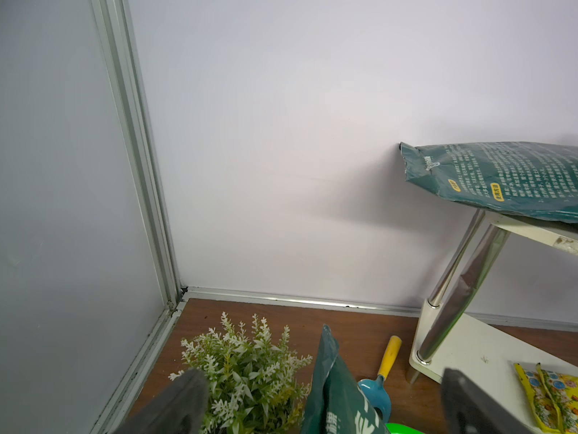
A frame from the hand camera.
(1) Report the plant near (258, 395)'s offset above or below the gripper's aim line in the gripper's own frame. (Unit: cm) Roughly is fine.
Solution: Down 17 cm.
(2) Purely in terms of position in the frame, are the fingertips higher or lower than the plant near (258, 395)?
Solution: Higher.
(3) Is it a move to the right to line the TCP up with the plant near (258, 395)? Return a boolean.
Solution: False
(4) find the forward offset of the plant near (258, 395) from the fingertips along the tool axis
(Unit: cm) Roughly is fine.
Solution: ~9 cm.
